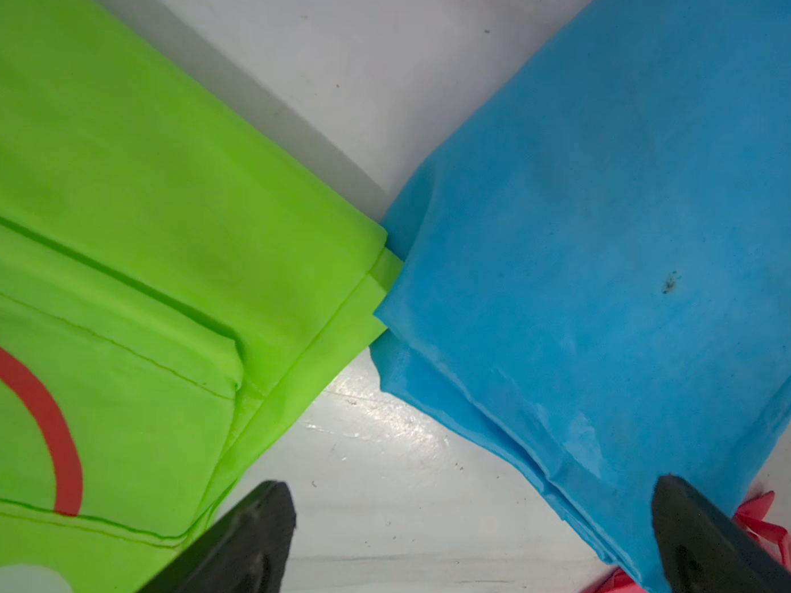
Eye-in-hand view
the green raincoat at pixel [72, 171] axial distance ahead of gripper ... 33mm
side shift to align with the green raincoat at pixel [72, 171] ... 95mm to the left
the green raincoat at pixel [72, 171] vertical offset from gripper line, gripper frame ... 67mm up
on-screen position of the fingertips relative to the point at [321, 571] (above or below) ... above
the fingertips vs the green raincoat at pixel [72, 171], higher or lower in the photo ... lower
